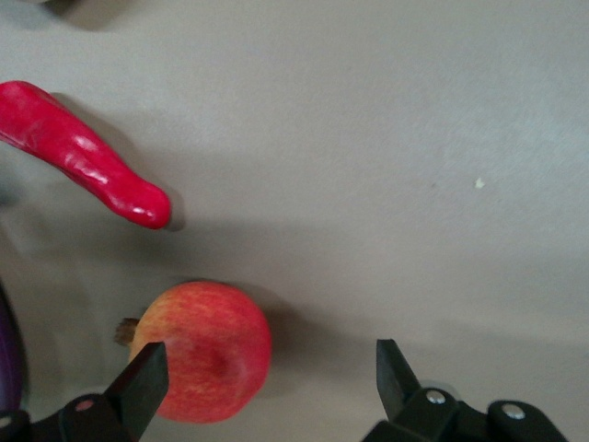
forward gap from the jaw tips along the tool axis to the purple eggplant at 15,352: 8 cm
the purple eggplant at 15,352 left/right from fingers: left 18 cm
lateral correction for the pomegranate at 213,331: left
